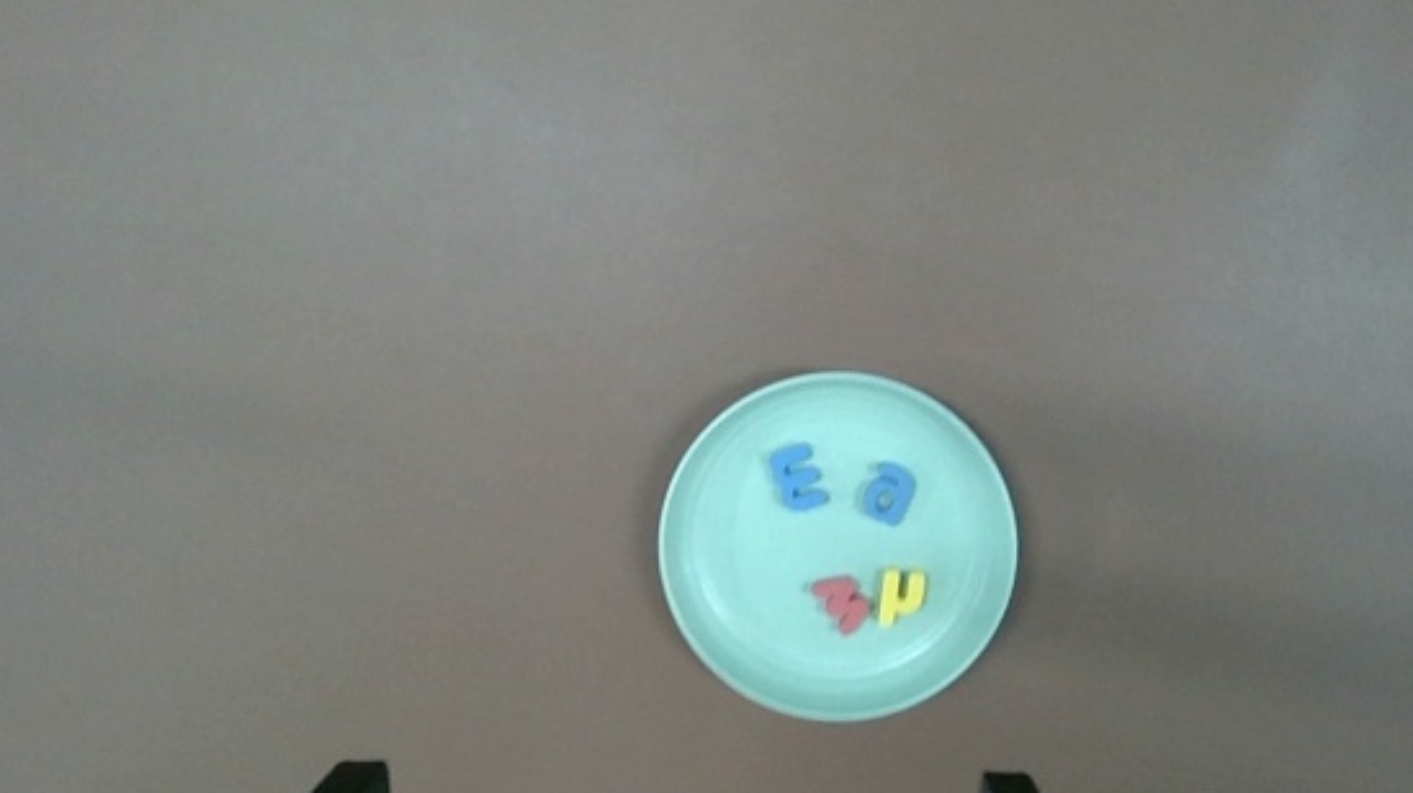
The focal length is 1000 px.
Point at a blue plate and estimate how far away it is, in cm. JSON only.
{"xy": [830, 482], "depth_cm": 57.7}
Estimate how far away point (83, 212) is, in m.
0.586
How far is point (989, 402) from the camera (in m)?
0.566
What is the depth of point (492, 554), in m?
0.603
